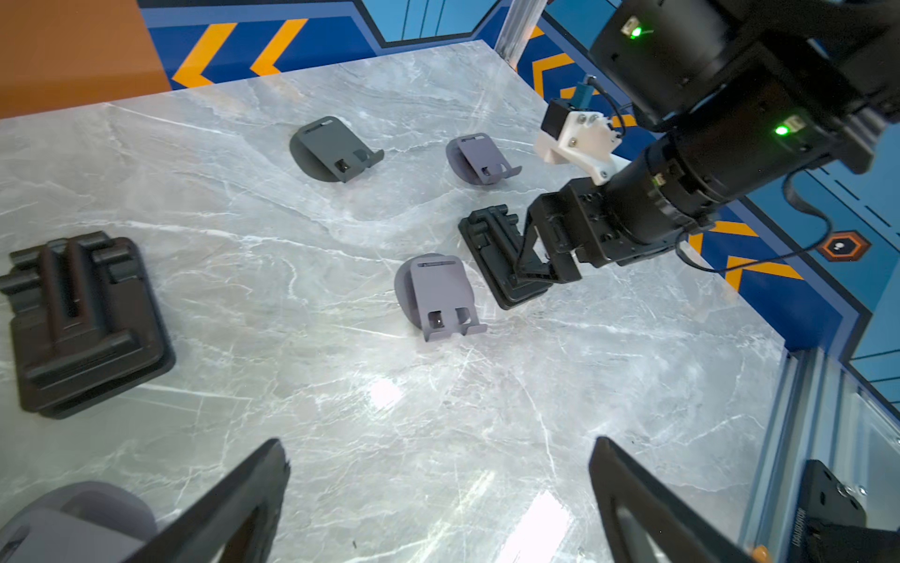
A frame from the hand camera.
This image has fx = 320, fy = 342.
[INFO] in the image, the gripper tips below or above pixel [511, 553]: Above.
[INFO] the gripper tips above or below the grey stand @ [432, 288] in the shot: Below.
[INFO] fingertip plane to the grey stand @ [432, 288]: 205 mm.
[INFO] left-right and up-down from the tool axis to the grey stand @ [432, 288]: 7 mm left; 59 mm down.
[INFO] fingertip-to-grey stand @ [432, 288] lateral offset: 7 mm left.
